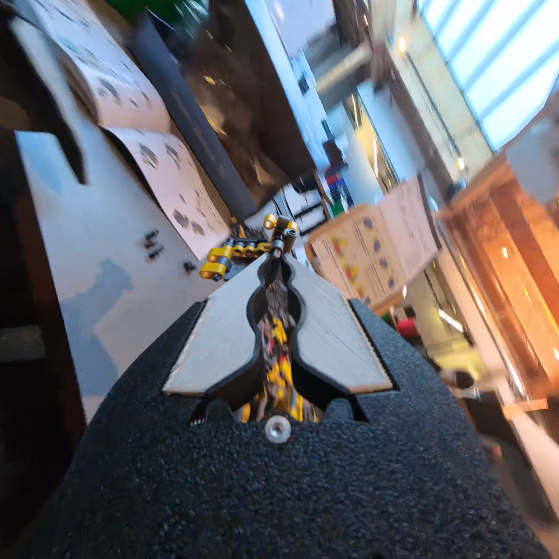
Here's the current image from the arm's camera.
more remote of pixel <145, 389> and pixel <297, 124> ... Pixel <297, 124>
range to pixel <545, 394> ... 4.991 m
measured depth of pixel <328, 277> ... 0.653 m
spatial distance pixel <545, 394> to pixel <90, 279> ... 7.924 m
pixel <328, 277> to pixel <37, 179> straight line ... 0.575 m
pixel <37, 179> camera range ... 0.191 m
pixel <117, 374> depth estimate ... 0.189 m
